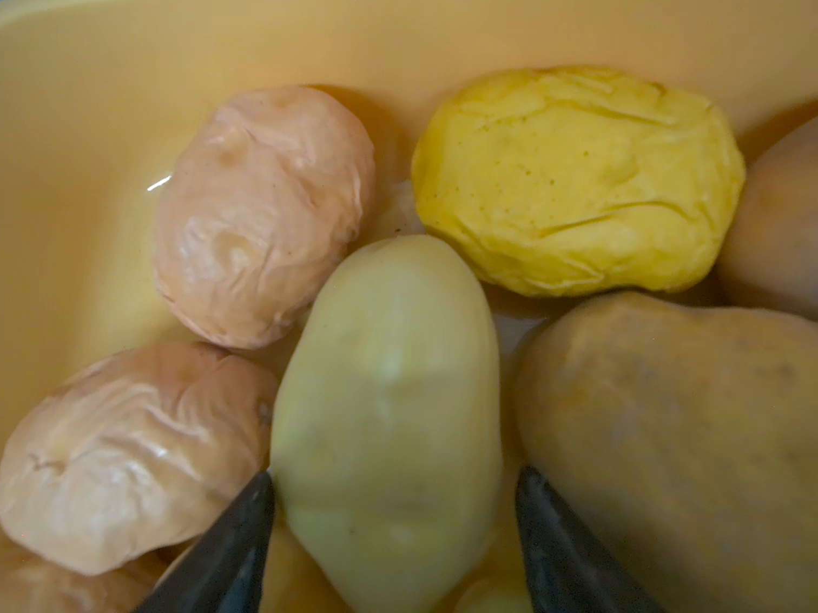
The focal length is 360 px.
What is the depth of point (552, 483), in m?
0.091
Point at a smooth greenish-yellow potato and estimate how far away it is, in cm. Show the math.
Location: (383, 357)
Edge pixels: (272, 423), (500, 423)
Apparent span = 500 - 272 = 228 px
Physical span ≈ 5.6 cm
Distance from the camera = focal length * physical span / apparent span = 360 * 5.6 / 228 = 8.8 cm
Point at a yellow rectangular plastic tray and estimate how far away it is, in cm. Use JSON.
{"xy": [12, 190], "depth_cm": 12.0}
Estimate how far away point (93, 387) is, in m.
0.100
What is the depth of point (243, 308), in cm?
10.6
